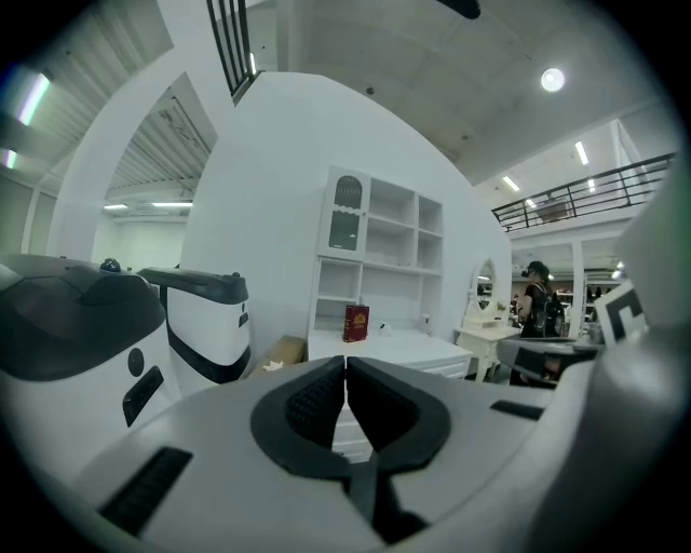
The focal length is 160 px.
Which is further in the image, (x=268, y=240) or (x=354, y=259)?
(x=268, y=240)

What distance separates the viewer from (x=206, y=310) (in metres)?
0.561

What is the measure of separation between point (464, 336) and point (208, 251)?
2.551m

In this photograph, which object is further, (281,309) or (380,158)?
(380,158)

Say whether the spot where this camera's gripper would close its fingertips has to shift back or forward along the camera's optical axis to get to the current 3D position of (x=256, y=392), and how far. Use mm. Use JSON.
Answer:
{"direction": "back", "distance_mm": 53}

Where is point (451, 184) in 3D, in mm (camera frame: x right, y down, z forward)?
(1316, -1120, 1617)

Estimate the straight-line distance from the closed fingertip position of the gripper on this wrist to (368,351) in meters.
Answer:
0.843

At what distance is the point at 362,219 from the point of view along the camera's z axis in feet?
3.523

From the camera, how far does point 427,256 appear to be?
1409 millimetres

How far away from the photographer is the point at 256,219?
1.193 metres

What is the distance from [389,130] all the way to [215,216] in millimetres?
2009

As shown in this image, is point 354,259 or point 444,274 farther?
point 444,274

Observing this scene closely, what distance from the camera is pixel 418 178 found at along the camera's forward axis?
150.3cm

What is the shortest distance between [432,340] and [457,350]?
228mm

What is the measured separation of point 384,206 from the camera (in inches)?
54.87

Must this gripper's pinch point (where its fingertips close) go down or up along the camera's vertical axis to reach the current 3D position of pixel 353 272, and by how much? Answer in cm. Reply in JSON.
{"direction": "up", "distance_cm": 7.9}

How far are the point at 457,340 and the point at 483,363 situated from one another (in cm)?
39.5

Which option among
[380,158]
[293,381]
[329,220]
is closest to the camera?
[293,381]

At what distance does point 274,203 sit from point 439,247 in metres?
1.432

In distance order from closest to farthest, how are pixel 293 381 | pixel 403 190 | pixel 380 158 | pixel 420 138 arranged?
1. pixel 293 381
2. pixel 403 190
3. pixel 380 158
4. pixel 420 138

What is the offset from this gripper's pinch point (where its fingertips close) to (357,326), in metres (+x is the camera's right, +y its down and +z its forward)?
(0.083, 0.269, 0.896)

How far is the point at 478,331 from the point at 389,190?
1.713 metres

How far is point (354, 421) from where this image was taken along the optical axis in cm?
44.6

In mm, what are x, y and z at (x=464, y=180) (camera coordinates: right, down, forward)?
(1597, -1257, 1678)

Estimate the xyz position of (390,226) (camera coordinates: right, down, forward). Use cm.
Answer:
(36.3, -38.7, 121.1)

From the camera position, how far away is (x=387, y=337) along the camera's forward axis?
1140 millimetres

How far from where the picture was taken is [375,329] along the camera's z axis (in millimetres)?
1323
